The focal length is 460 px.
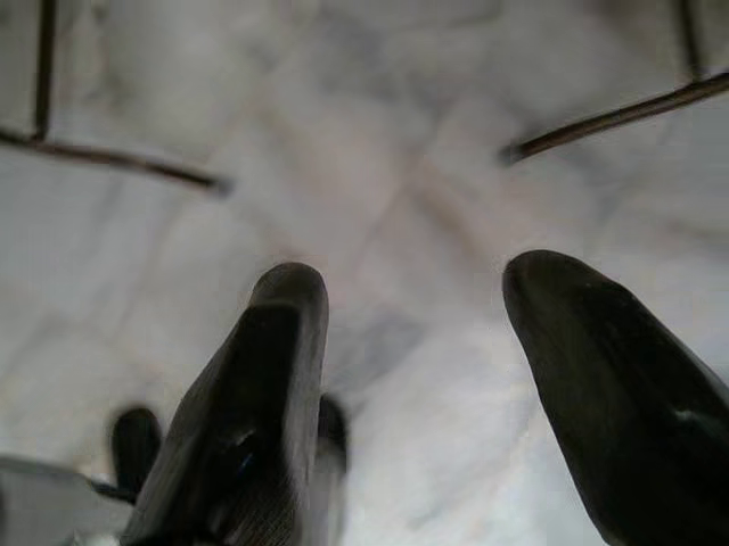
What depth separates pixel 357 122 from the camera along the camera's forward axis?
77.6 centimetres

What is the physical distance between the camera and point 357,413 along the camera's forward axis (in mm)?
636

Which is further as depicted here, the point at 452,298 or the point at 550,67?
the point at 550,67

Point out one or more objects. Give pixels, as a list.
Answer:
- pale marble floor (376, 171)

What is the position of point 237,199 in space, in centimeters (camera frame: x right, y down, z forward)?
(-20.0, -11.0, 72.6)

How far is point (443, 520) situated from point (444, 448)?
92 millimetres

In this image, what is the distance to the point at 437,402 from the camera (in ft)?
2.082

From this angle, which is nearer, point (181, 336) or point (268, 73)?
point (181, 336)

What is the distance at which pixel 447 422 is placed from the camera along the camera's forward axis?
2.067ft

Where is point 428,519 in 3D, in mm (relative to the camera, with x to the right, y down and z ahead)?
(86, 333, 612)

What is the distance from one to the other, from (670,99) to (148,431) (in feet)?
2.914

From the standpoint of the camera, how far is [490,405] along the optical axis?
0.631 meters

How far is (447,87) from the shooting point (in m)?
0.808

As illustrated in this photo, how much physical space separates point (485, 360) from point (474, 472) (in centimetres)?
15.1

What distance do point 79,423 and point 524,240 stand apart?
27.16 inches

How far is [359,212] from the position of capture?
0.694 m

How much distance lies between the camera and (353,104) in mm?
792

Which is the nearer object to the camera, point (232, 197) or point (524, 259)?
point (524, 259)
